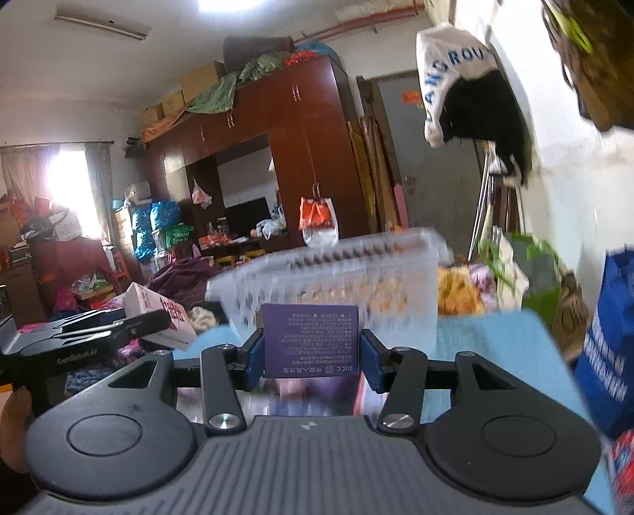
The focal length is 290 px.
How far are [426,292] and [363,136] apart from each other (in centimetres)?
274.1

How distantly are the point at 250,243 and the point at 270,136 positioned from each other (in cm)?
112.7

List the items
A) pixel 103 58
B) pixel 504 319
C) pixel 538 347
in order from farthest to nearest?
pixel 103 58, pixel 504 319, pixel 538 347

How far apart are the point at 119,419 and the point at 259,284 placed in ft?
0.87

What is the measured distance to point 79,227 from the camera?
98.28 inches

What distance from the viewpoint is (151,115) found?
3.23m

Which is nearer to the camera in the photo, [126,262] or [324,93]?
[324,93]

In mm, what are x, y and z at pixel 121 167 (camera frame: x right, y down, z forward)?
(-2695, -1358, 3366)

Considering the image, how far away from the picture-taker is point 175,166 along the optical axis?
127.20 inches

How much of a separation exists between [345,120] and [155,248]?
2510mm

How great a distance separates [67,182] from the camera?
265.4 cm

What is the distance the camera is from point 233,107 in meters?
2.73

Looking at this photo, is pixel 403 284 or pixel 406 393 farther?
pixel 403 284

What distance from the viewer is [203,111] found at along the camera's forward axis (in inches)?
111.58

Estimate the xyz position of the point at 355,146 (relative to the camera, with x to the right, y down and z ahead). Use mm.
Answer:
(372, -1048, 2478)

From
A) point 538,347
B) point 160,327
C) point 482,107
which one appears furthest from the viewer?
point 482,107

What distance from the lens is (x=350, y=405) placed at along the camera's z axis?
8.73 inches

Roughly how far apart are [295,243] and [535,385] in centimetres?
266.6

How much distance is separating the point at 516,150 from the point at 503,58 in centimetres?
45.0

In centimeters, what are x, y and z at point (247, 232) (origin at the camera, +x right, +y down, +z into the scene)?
(-74.8, -35.6, 327.1)

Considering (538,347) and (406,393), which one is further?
(538,347)

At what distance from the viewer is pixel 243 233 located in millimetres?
3308

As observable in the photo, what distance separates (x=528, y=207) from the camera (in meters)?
1.17
